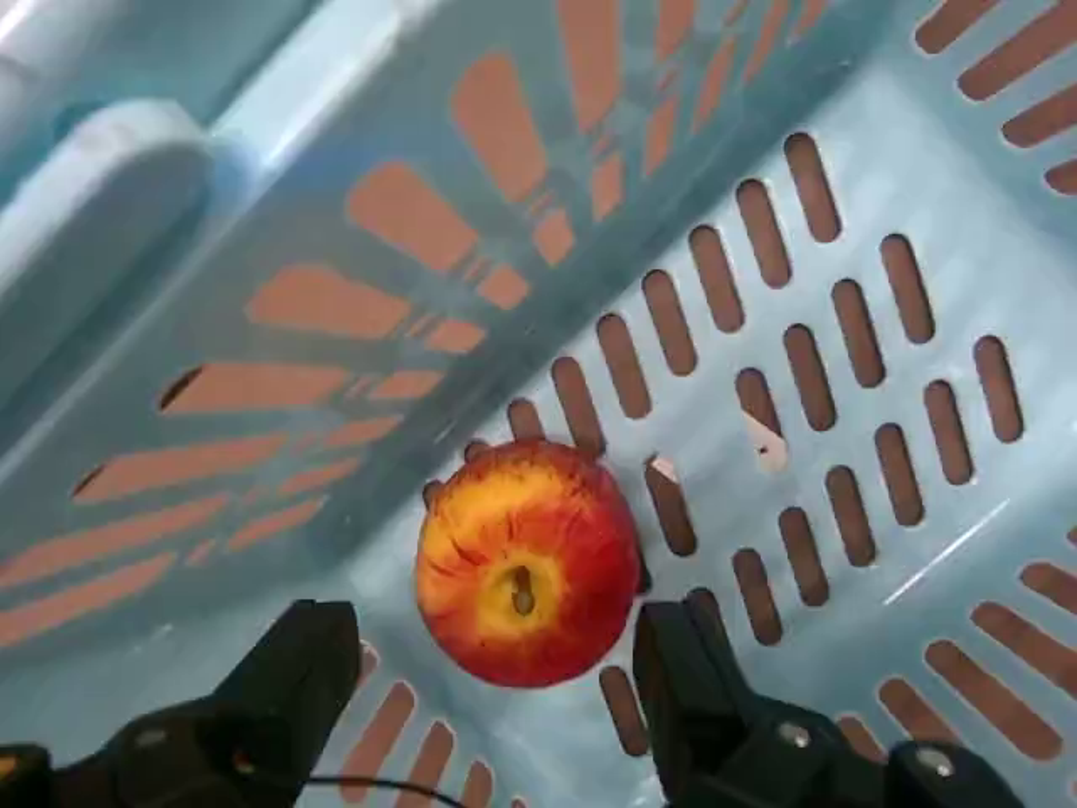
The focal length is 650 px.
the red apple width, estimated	63 millimeters.
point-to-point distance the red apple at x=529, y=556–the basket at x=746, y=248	128 millimeters.
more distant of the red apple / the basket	The basket.
